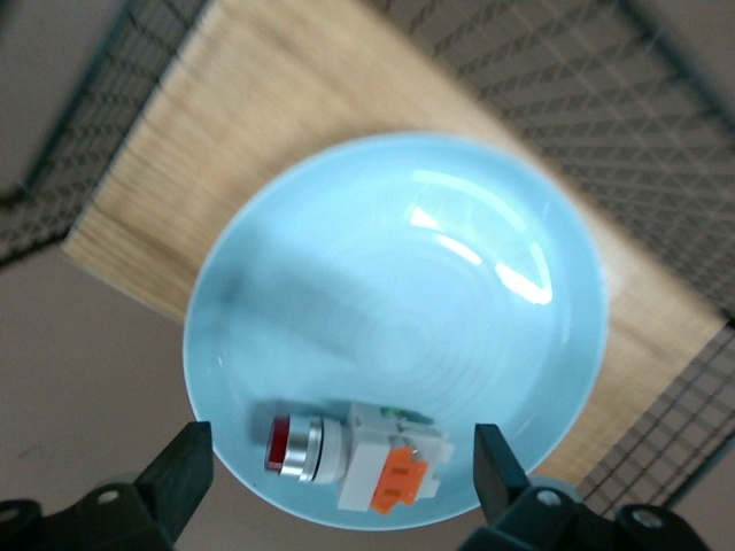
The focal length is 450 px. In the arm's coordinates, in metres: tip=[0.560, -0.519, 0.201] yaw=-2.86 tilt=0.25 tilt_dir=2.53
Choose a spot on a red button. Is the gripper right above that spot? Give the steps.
Red button: pixel (350, 454)
Going straight down, the gripper lands at: (331, 379)
Gap right in the image ≈ 0.006 m
Gap up in the image ≈ -0.028 m
Image right, in the arm's axes = (cos(yaw), sin(yaw)) = (cos(-2.86), sin(-2.86)) = (-0.961, -0.278)
Image up, in the arm's axes = (-sin(yaw), cos(yaw)) = (0.278, -0.961)
Move = gap right × image right + gap up × image up = 0.006 × (-0.961, -0.278) + (-0.028) × (0.278, -0.961) = (-0.014, 0.025) m
Goal = tip + move = (0.560, -0.519) + (-0.014, 0.025) = (0.546, -0.494) m
Distance to move = √((-0.014)² + 0.025²) = 0.029 m
Lined up (within 0.02 m)? 0.029 ≥ 0.02, so no
